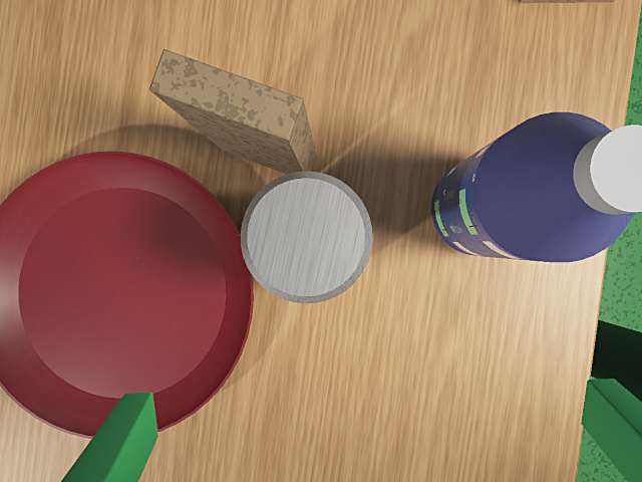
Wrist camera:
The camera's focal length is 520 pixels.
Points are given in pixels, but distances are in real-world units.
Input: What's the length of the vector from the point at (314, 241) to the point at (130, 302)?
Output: around 7 in
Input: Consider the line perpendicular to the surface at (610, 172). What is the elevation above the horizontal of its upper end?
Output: around 90 degrees
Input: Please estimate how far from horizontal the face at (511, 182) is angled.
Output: around 61 degrees
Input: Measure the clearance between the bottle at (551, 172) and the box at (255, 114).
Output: around 3 in
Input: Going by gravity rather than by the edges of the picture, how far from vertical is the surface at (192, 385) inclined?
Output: around 53 degrees
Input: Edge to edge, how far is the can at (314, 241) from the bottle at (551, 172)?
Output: around 2 in
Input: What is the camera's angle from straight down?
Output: around 2 degrees
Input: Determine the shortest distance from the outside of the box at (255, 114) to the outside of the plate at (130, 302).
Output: around 1 in
